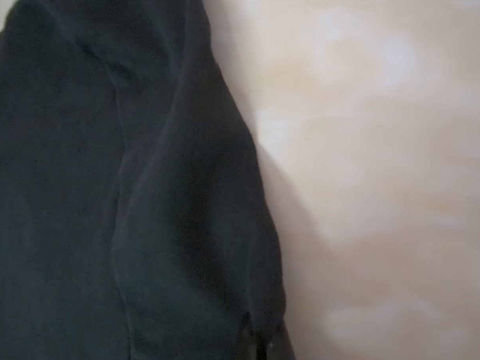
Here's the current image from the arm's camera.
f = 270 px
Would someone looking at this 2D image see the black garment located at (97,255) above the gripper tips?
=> Yes.
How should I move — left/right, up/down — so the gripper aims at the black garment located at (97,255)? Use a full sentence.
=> Lining the jaws up with the black garment located at (97,255) requires a translation of 6.9 cm left and 0.6 cm up.
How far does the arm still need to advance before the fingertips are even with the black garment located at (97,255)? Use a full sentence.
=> Along the tool axis, the black garment located at (97,255) sits beyond the tool tip by 2.8 cm.
